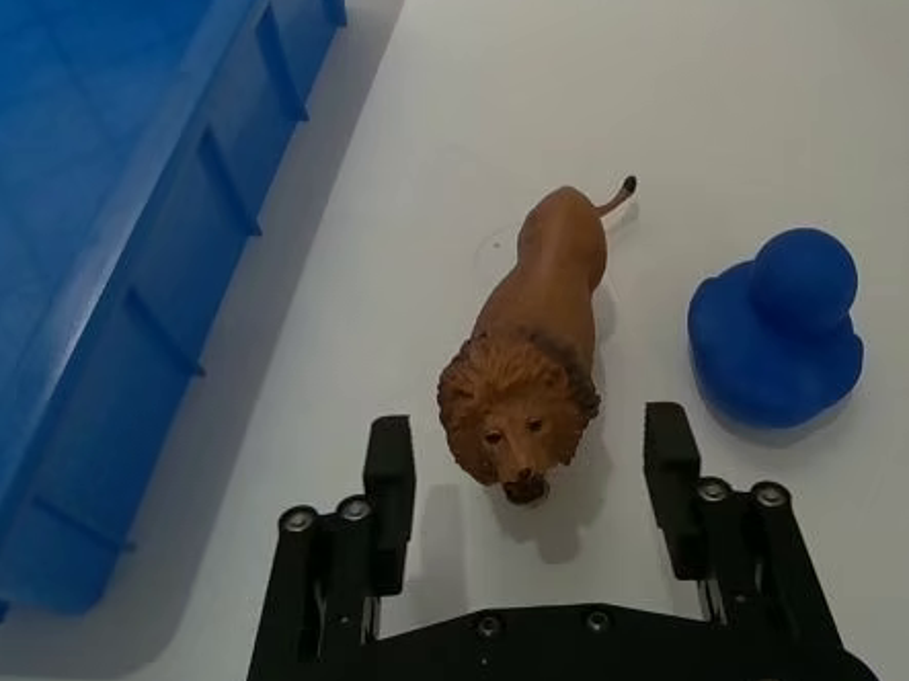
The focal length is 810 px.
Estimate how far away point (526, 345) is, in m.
0.166
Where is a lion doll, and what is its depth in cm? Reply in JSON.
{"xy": [538, 339], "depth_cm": 16.7}
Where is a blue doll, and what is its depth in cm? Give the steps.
Location: (782, 331)
Endpoints: (767, 243), (783, 429)
Size in the image = √((783 − 767)² + (429 − 243)²) = 187 px
Physical size ≈ 4.7 cm
Distance from the camera = focal length × physical size / size in the image = 810 × 4.7 / 187 = 20.4 cm
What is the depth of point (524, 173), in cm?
26.1
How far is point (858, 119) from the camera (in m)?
0.279
